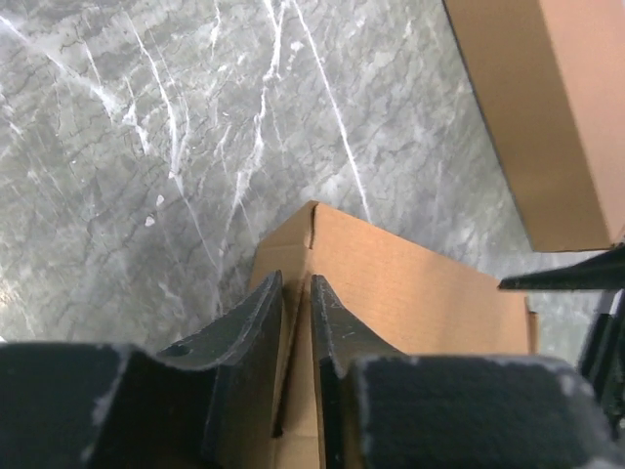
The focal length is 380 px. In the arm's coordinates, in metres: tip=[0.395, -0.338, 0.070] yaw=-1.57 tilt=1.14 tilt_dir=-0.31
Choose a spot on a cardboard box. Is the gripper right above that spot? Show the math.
Cardboard box: at (545, 59)
Spot straight below the gripper: (293, 282)
Gap right in the picture ≈ 0.198 m
Gap up in the picture ≈ 0.165 m
Picture right, in the arm's axes = (cos(yaw), sin(yaw)) = (cos(-1.57), sin(-1.57)) = (0.001, -1.000)
Picture up, in the arm's axes = (-sin(yaw), cos(yaw)) = (1.000, 0.001)
Move = gap right * picture right + gap up * picture up = 0.198 * (0.001, -1.000) + 0.165 * (1.000, 0.001) = (0.165, -0.198) m
Goal = tip + move = (0.395, -0.338) + (0.165, -0.198) = (0.560, -0.536) m
Length of the move = sqrt(0.165^2 + (-0.198)^2) = 0.258 m
Lined up (within 0.02 m)? 0.258 >= 0.02, so no
